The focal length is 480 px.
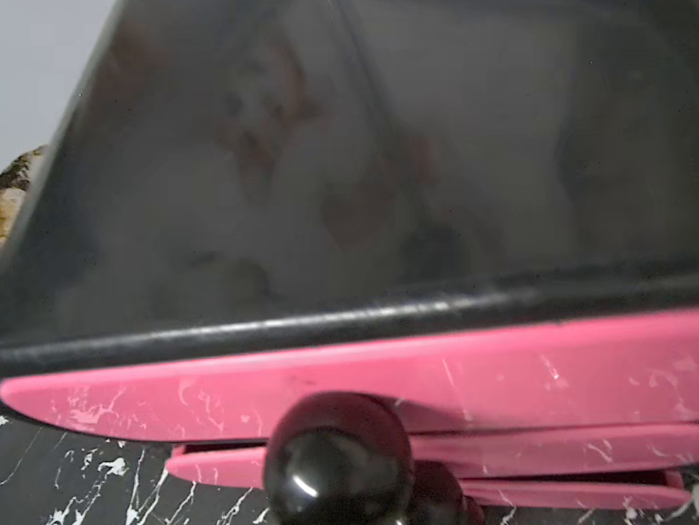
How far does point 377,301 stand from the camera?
0.245 feet

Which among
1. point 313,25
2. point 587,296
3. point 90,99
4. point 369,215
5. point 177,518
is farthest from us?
point 177,518

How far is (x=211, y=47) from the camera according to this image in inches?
5.13

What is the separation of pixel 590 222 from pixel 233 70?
91mm

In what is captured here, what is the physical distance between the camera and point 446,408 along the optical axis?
0.307 feet

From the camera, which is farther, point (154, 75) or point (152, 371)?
point (154, 75)

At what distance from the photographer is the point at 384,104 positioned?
9.6 cm

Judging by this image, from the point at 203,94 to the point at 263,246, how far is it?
0.050 meters

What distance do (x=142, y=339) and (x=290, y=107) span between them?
5.3 cm

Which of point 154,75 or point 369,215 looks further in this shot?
point 154,75

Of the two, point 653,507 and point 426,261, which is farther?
point 653,507

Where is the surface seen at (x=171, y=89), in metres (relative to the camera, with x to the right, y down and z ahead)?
(-0.043, -0.040, 0.127)

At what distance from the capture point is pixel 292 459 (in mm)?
89

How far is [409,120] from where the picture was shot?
9.2 cm

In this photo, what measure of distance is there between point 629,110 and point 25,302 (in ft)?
0.396

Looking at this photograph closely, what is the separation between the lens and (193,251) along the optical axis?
0.314 ft

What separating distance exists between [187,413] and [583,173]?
0.308 ft

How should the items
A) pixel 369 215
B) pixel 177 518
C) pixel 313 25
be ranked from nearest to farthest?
pixel 369 215 → pixel 313 25 → pixel 177 518

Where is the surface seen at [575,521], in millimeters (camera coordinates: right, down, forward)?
(102, 109, 198)

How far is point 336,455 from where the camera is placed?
0.087m

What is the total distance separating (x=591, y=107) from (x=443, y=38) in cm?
3.6

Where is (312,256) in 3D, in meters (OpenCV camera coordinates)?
(-0.006, -0.001, 0.084)

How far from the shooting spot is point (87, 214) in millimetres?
114
